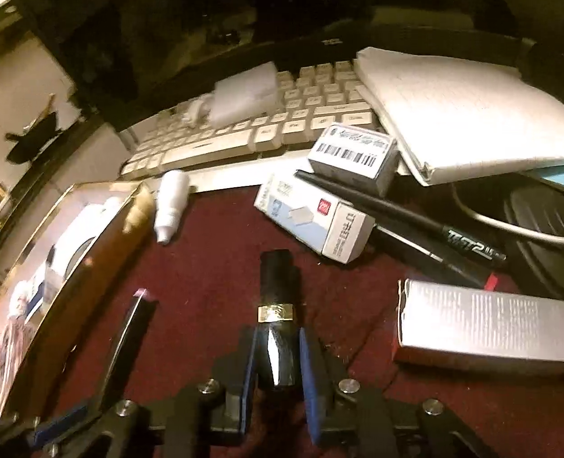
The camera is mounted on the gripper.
camera depth of the gold-banded tube seen at (276,311) = 12.4 centimetres
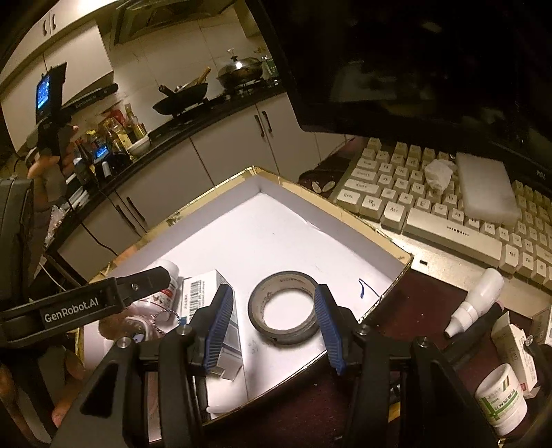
camera depth of the carton seen at (207,293) = 15.6 centimetres
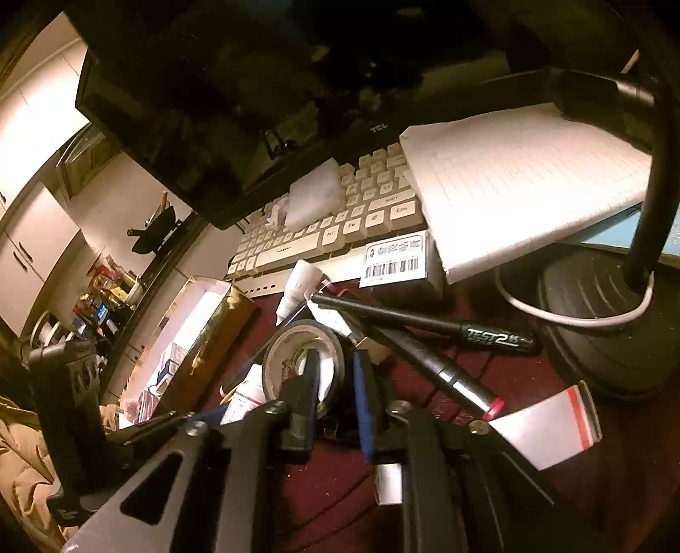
camera depth of the tape roll seen at (293,349) = 14.5 centimetres
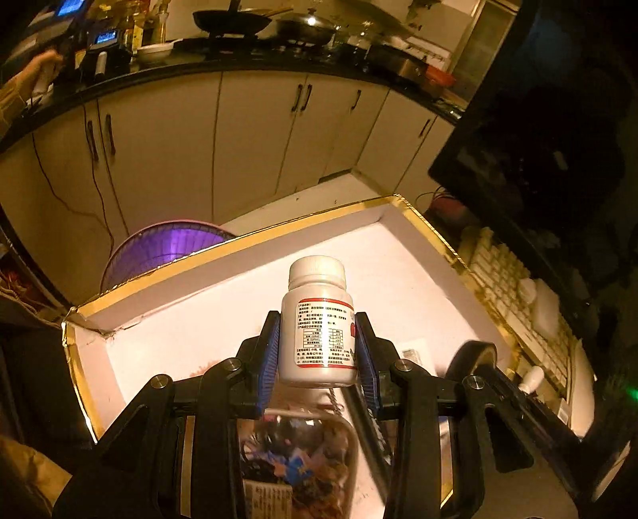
camera depth of the white pill bottle seen at (319,327) = 9.8 centimetres
